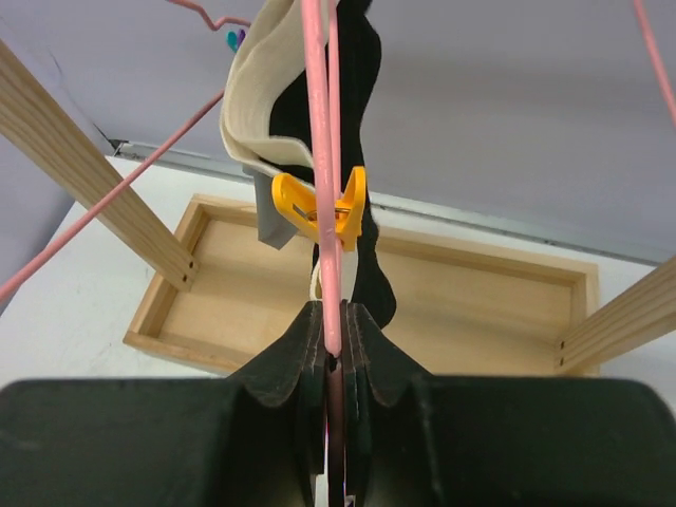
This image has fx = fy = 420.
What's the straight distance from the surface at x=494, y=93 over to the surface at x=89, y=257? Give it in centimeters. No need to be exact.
63 cm

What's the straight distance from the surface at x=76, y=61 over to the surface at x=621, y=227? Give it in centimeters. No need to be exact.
82 cm

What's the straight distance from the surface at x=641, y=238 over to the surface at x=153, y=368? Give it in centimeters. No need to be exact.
70 cm

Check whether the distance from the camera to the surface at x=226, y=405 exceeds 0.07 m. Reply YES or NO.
NO

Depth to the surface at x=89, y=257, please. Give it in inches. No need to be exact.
26 in

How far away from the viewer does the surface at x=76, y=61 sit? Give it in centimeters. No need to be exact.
61 cm

